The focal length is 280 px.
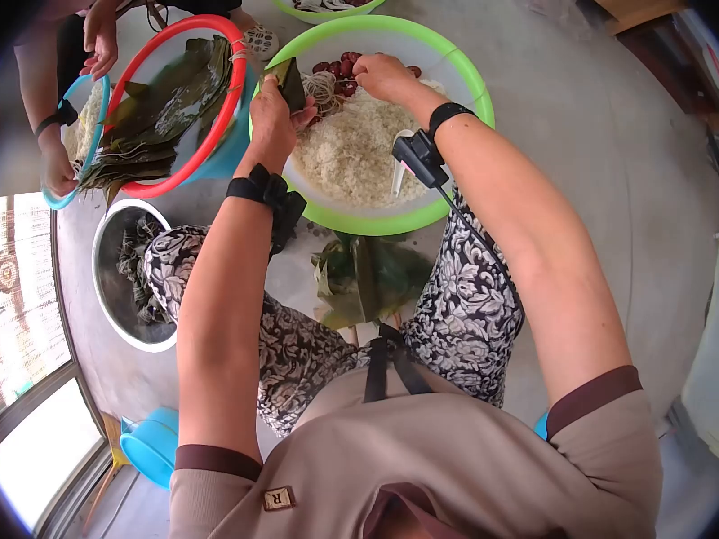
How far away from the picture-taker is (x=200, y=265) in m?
0.23

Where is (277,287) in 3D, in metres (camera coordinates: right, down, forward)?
(-0.250, 0.054, 0.814)

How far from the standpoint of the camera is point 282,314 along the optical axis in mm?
371

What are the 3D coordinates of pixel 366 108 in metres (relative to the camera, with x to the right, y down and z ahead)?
(0.010, -0.258, 0.390)

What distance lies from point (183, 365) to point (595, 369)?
1.071 ft

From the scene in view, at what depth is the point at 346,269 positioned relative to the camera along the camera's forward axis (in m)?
0.77

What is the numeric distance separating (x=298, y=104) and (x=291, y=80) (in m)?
0.04

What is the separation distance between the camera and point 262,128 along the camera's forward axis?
0.27 meters

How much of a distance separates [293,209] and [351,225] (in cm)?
9.5

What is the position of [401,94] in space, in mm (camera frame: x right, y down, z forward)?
(47, -203, 272)

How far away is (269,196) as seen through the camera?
0.27 metres

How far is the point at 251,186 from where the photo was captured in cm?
25.1

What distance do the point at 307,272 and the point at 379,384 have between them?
0.50m

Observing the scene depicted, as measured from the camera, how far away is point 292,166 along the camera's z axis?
43.0 cm

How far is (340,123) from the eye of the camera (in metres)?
0.40

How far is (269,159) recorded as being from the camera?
26.9cm
